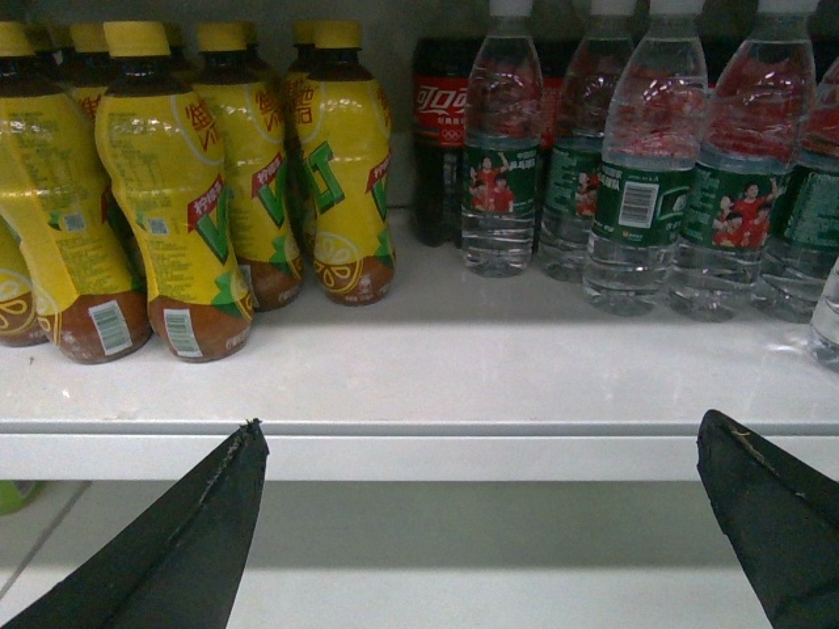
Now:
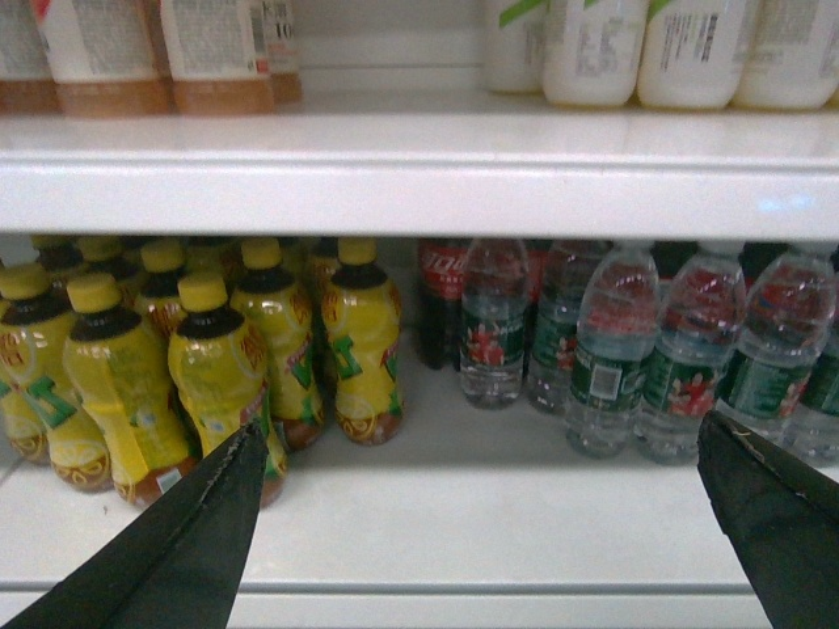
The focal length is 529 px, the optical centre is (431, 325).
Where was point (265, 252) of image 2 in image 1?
[224, 32]
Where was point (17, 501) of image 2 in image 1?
out of view
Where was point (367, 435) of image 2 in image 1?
[351, 287]
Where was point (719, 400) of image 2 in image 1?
[773, 235]
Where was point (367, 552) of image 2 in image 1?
[349, 397]
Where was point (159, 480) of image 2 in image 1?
[92, 311]
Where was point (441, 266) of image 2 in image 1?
[439, 104]
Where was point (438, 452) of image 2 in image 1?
[436, 311]
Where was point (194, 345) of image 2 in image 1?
[125, 104]
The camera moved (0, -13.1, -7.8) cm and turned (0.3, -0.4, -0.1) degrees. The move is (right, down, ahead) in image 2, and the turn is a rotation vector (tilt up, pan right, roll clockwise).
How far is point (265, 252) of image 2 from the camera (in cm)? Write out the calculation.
Same point in image 1: (224, 32)
Lens distortion: small
Without the rotation = (224, 32) rotated by (-0.3, 0.4, 0.1) degrees = (229, 36)
Disparity in y = 36 − 252 = -216 px
Pixels from centre = 36 − 325 = -289 px
Depth = (focal length × move down − pixels from centre × move ahead) / disparity = (529 × (-13.1) − (-289) × (-7.8)) / (-216) = (-6929.9 − 2254.2) / (-216) = -9184.1 / (-216) = 42.5 cm
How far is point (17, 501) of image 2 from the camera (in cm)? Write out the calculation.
Same point in image 1: out of view, so can't triangulate
Depth ≈ 45.2 cm
